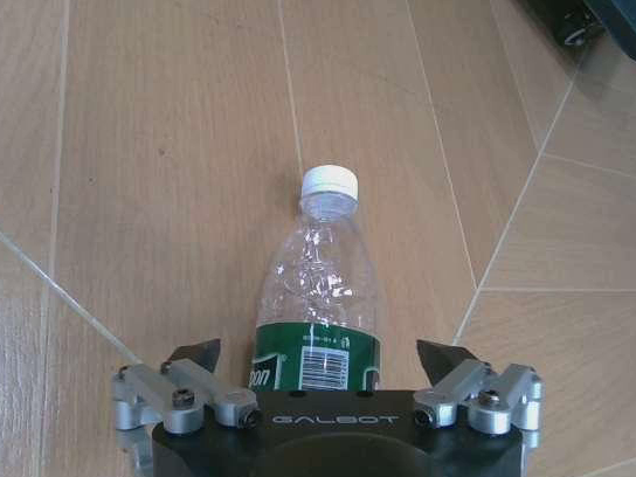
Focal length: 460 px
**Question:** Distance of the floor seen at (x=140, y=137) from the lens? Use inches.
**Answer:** 9.8 in

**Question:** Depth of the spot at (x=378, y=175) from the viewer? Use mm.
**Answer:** 322 mm

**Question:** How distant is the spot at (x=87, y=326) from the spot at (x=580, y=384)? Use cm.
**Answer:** 34.0 cm

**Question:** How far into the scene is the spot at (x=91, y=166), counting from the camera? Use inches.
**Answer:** 9.1 in

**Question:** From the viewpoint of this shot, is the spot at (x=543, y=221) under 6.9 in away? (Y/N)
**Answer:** N

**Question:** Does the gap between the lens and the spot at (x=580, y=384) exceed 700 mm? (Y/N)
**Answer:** N

